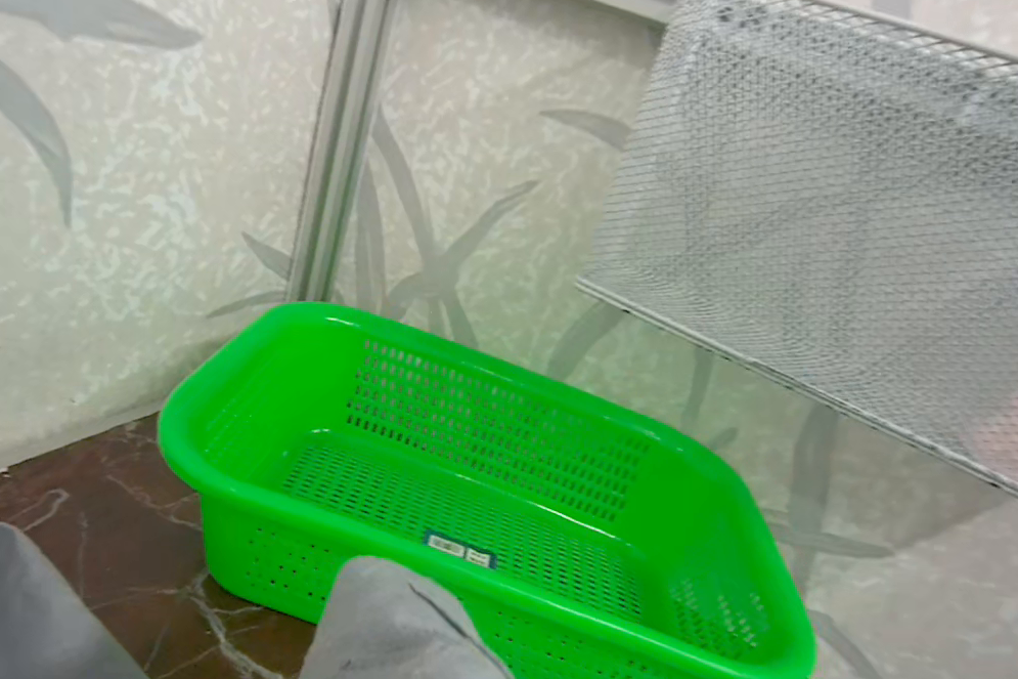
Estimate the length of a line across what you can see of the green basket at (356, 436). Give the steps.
Physical size ≈ 37.0 cm
Edges: (168, 404), (814, 639)
Apparent size = sqrt((814 - 168)^2 + (639 - 404)^2) = 687 px
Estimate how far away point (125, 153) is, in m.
0.460
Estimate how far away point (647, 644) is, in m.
0.334
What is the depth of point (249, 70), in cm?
51.8
